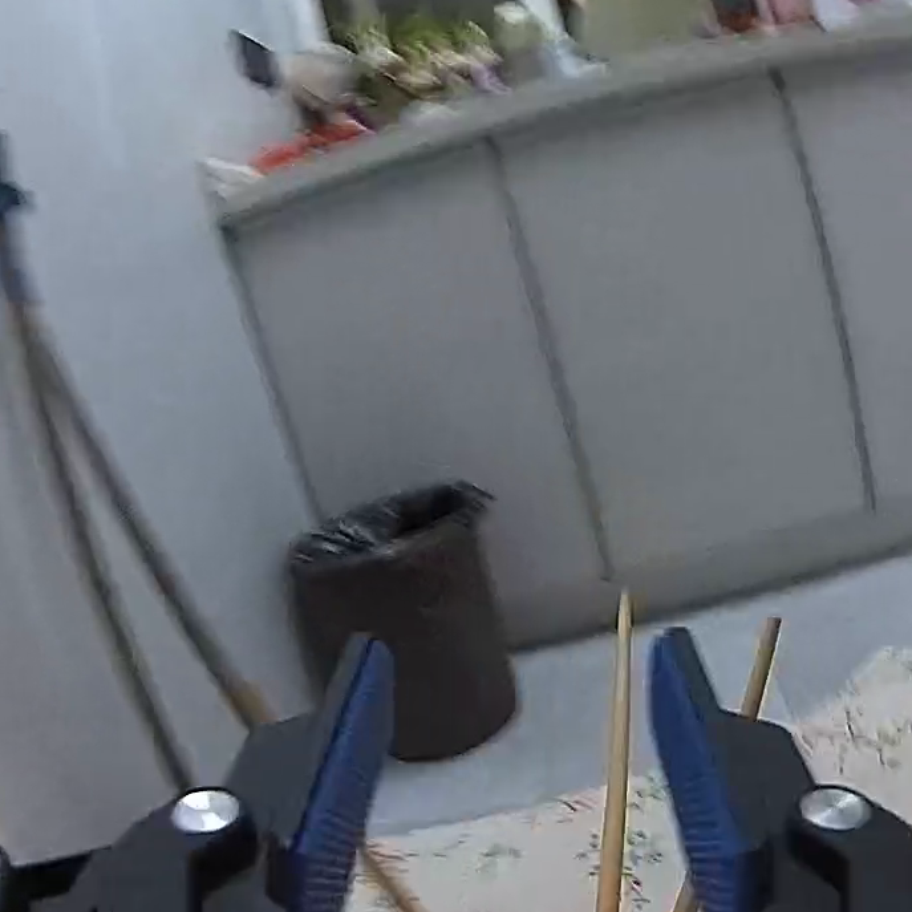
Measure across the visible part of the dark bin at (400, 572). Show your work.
Physical size ≈ 35.8 cm
Edges: (383, 499), (419, 759)
Size in pixels = √((419 − 383)² + (759 − 499)²) = 262 px
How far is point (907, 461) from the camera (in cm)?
111.3
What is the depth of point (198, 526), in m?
0.859
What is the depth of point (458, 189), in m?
1.057
